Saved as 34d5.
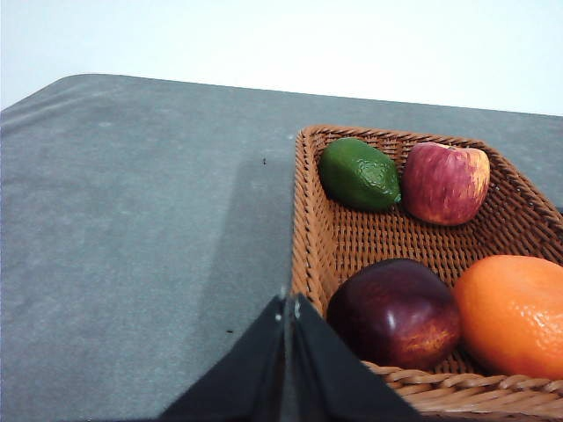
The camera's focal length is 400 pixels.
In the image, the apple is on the right.
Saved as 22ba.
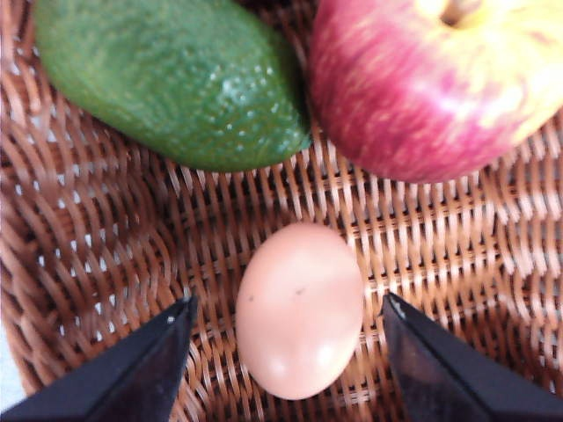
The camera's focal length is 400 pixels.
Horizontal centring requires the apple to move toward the left.
